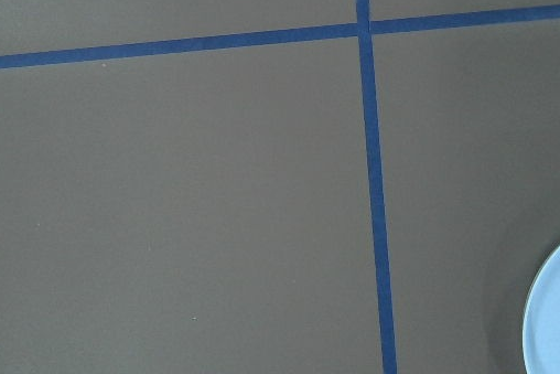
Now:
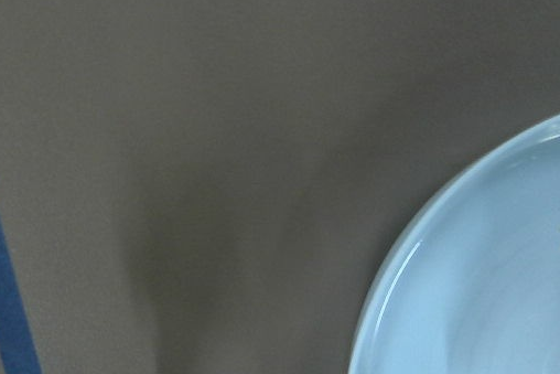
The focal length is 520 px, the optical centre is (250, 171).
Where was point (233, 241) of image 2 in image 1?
[470, 242]
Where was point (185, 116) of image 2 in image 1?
[456, 186]
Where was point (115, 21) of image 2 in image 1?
[432, 146]
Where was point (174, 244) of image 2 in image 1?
[444, 240]
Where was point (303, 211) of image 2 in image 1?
[503, 234]
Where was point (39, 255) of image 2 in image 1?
[387, 235]
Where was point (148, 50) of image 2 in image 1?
[444, 158]
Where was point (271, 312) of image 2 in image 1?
[483, 278]
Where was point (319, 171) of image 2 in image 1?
[512, 217]
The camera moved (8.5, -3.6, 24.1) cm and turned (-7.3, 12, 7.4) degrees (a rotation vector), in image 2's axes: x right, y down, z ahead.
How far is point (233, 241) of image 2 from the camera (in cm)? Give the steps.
In image 1: (470, 242)
Lens distortion: small
With the camera's turn undone = (470, 242) rotated by (7.3, -12, -7.4) degrees = (352, 153)
Shift in x = 352 - 233 = 119 px
Pixels from centre = 352 - 250 = 102 px
Depth = (focal length * move right - pixels from centre * move ahead) / shift = (520 * 8.5 - 102 * 24.1) / 119 = (4420 - 2458.2) / 119 = 1961.8 / 119 = 16.5 cm
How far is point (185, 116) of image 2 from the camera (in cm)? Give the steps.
In image 1: (456, 186)
Lens distortion: small
With the camera's turn undone = (456, 186) rotated by (7.3, -12, -7.4) degrees = (335, 102)
Shift in x = 335 - 185 = 150 px
Pixels from centre = 335 - 250 = 85 px
Depth = (focal length * move right - pixels from centre * move ahead) / shift = (520 * 8.5 - 85 * 24.1) / 150 = (4420 - 2048.5) / 150 = 2371.5 / 150 = 15.8 cm
